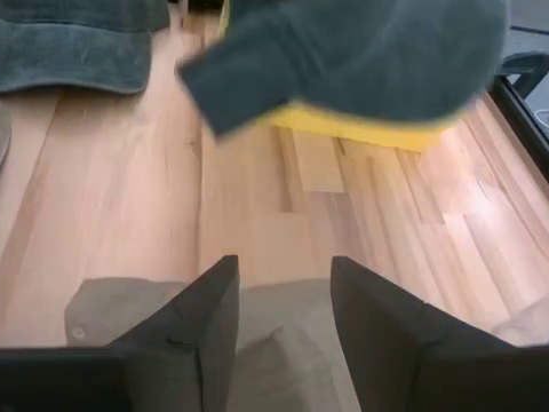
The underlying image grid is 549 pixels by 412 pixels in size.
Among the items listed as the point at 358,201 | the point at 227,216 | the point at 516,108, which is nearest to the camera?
the point at 227,216

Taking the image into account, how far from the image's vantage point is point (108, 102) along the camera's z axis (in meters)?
0.355

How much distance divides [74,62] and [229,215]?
202 mm

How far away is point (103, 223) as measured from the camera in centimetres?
27.9

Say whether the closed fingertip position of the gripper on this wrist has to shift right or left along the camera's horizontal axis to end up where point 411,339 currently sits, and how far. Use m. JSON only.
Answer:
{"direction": "right", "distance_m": 0.019}

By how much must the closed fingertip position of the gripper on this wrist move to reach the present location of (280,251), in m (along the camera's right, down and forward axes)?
(0.000, 0.018, 0.192)

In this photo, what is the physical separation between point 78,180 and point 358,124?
10.43 inches

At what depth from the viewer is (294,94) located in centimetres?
19.5

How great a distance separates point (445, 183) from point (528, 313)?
0.140m

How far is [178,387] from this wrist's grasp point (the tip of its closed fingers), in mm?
65

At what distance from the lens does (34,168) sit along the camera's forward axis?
0.293 metres

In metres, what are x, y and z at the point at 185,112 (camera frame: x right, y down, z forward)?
(-0.090, -0.094, 0.370)

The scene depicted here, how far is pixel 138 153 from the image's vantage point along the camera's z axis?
0.327 metres

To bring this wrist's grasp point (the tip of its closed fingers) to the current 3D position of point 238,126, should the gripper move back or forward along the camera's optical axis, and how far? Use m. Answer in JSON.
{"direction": "forward", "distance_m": 0.090}

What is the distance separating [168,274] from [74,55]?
8.89 inches

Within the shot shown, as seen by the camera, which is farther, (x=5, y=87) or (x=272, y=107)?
(x=5, y=87)

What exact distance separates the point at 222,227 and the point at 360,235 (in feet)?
0.399

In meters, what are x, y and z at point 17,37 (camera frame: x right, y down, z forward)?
(-0.241, -0.159, 0.332)

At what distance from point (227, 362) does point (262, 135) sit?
1.013ft

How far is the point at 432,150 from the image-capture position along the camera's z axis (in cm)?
42.1

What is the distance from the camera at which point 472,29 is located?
217 mm

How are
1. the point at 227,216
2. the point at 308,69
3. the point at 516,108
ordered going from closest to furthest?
the point at 308,69 → the point at 227,216 → the point at 516,108

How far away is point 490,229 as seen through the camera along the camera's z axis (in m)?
0.370

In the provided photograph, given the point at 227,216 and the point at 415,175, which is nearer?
the point at 227,216

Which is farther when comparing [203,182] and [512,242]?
[512,242]

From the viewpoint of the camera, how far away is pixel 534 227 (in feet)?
1.267

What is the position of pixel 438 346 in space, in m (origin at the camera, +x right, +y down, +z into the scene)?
(0.026, 0.022, 0.060)
